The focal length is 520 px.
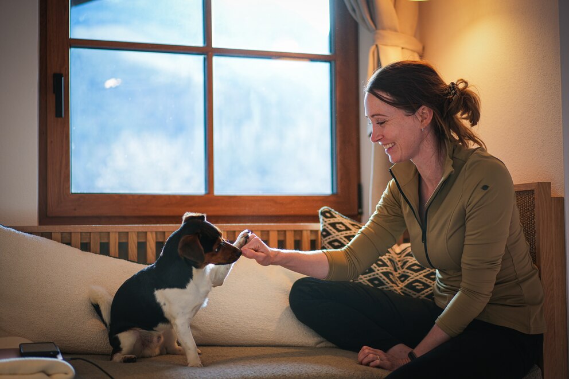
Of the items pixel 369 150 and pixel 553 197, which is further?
pixel 369 150

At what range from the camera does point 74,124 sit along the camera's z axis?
229 cm

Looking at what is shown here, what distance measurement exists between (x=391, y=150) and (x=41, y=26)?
1.62 metres

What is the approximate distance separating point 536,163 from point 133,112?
167 cm

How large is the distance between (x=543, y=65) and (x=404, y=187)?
64cm

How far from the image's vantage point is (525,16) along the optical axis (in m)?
1.82

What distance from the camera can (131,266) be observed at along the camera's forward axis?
6.13ft

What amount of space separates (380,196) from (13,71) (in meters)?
1.63

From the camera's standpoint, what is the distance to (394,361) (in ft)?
4.88

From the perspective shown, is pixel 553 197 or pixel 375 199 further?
pixel 375 199

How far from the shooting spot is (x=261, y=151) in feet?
8.28

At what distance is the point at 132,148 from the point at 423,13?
1513 millimetres

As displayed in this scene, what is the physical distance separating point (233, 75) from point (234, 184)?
20.7 inches

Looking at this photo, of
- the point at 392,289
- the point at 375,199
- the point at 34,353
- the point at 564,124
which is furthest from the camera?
the point at 375,199

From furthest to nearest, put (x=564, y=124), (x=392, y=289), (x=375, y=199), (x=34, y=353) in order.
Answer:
(x=375, y=199) > (x=392, y=289) > (x=564, y=124) > (x=34, y=353)

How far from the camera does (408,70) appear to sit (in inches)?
60.1

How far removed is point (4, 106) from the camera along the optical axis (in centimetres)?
211

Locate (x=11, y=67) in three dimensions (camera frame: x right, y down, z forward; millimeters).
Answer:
(-1115, -498, 2115)

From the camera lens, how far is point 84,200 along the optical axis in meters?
2.23

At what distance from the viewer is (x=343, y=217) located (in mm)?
2143

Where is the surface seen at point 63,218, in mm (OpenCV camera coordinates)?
(-943, 125, 2217)

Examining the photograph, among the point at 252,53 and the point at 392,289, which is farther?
the point at 252,53

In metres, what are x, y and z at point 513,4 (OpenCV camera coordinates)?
(0.83, -0.67, 1.88)
